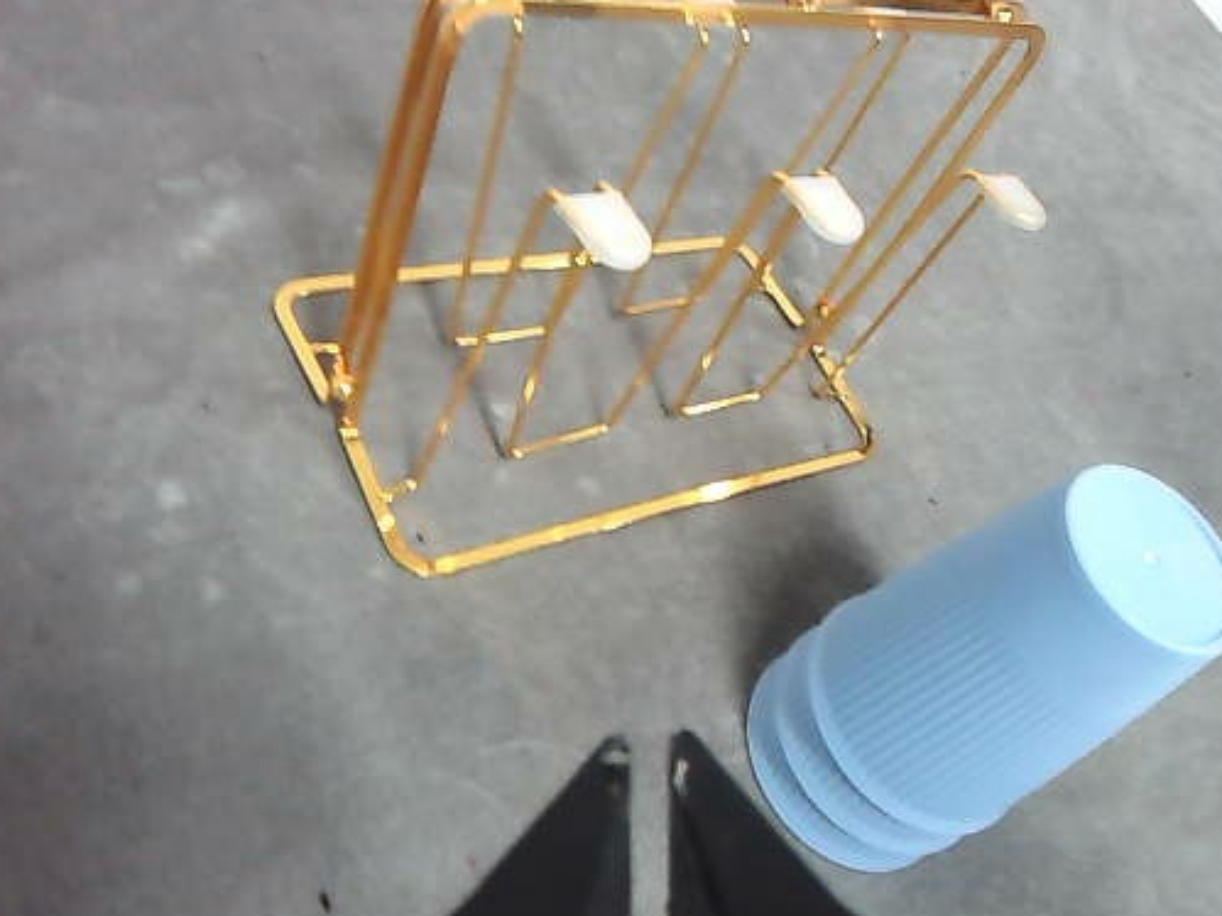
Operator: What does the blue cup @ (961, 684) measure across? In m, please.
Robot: I'd say 0.066 m.
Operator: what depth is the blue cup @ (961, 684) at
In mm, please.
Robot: Approximately 292 mm.
